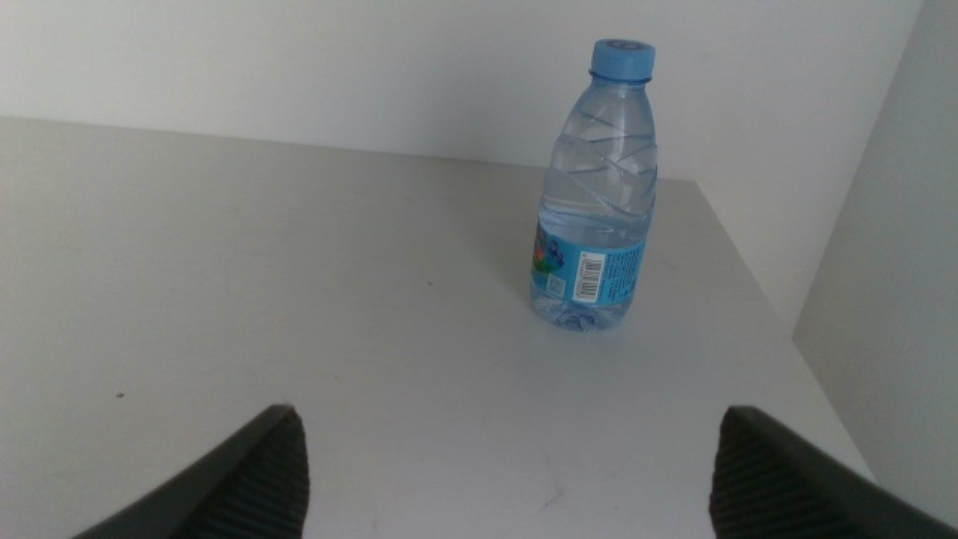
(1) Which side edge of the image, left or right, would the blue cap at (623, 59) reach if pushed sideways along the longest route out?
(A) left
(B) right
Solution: (A) left
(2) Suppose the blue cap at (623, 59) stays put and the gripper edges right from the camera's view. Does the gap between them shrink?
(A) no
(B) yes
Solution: (B) yes
